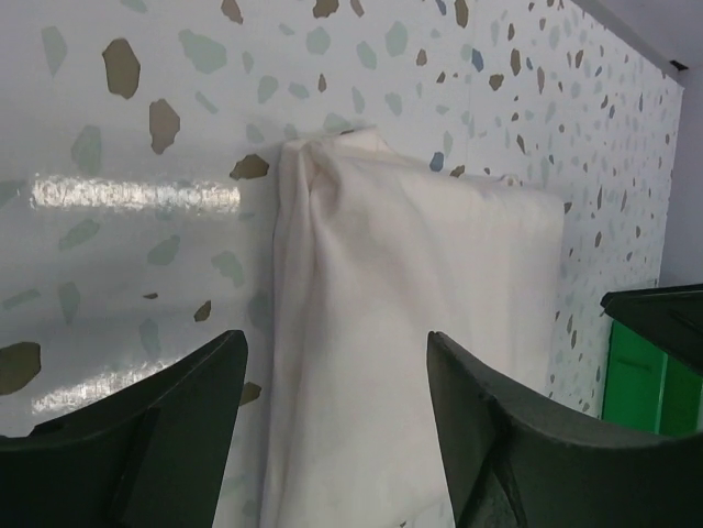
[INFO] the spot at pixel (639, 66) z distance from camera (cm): 48.5
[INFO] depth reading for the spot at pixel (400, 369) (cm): 23.0
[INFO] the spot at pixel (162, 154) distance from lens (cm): 16.9
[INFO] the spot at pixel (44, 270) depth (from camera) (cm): 14.8
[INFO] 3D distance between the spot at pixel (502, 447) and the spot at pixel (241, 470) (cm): 17.3
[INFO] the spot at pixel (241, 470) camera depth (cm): 21.0
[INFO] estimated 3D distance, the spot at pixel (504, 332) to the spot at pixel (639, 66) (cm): 39.5
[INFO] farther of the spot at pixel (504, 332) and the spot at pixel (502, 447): spot at pixel (504, 332)
